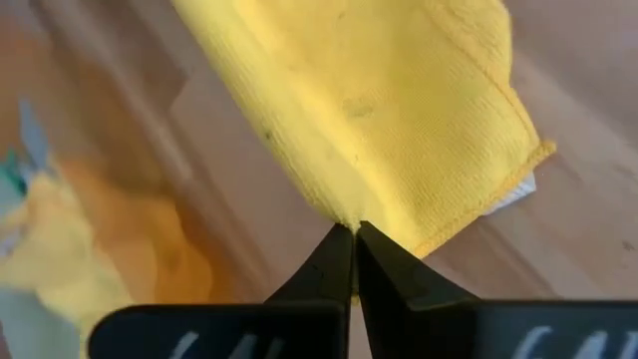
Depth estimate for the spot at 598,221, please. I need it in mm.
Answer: 132 millimetres
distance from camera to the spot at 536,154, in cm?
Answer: 13.9 centimetres
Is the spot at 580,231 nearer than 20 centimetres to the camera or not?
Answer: yes
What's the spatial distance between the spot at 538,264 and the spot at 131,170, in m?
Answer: 0.239 metres
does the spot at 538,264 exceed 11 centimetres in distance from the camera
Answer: yes
